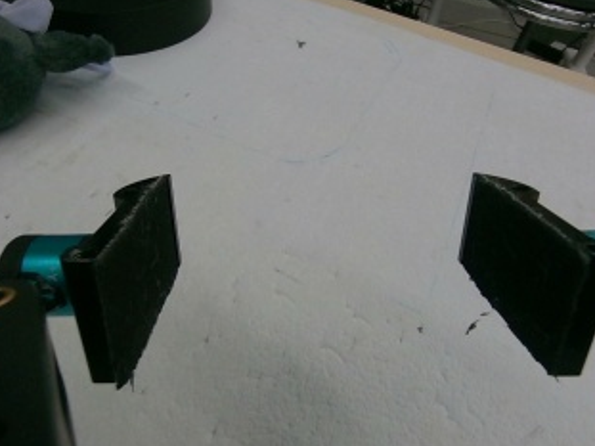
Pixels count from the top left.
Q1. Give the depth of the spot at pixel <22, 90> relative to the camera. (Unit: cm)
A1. 20.2

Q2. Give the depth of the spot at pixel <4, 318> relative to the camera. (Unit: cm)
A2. 6.2

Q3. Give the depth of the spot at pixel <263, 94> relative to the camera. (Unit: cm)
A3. 26.7

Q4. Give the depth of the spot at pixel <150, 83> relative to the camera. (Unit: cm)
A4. 26.2

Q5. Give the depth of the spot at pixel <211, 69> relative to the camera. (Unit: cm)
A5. 27.9

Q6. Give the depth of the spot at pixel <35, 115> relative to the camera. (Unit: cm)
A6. 23.0

